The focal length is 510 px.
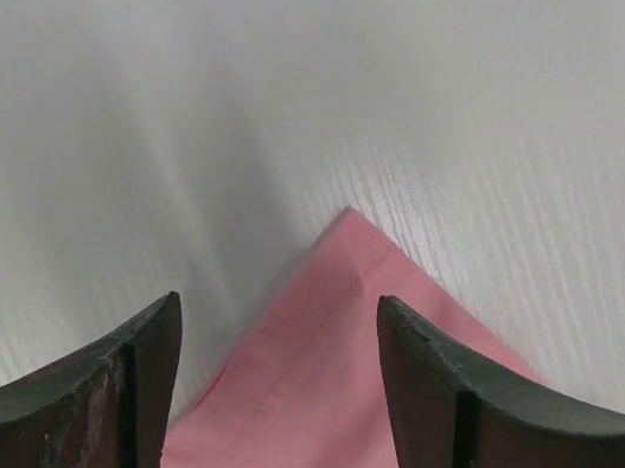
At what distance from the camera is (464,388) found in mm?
83

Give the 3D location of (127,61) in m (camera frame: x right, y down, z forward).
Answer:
(-0.055, -0.051, 0.149)

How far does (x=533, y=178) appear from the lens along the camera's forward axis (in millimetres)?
174

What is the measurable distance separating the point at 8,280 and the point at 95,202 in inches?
1.38

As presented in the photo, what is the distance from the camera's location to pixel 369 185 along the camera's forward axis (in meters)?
0.17

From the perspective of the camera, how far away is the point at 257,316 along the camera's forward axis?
16.3 centimetres

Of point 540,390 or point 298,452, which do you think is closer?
point 540,390

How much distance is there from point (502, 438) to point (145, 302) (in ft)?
0.39

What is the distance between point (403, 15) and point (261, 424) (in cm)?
13.8

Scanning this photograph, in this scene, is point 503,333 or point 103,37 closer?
point 103,37

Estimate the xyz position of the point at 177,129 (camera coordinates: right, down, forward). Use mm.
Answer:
(-41, -31, 153)

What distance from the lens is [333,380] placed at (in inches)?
6.66

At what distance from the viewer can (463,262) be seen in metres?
0.17

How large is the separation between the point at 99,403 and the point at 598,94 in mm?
177

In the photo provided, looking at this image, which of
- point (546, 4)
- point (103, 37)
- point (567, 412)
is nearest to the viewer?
point (567, 412)

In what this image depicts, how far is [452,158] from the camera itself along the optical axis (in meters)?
0.17

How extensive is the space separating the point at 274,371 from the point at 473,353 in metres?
0.08

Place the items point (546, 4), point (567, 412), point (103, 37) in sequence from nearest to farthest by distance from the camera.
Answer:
1. point (567, 412)
2. point (103, 37)
3. point (546, 4)

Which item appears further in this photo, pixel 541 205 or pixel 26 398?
pixel 541 205

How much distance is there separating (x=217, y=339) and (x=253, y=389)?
0.02 metres

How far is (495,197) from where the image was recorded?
0.564ft

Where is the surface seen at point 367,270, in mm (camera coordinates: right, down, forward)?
(17, 12, 167)

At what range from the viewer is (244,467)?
0.17m
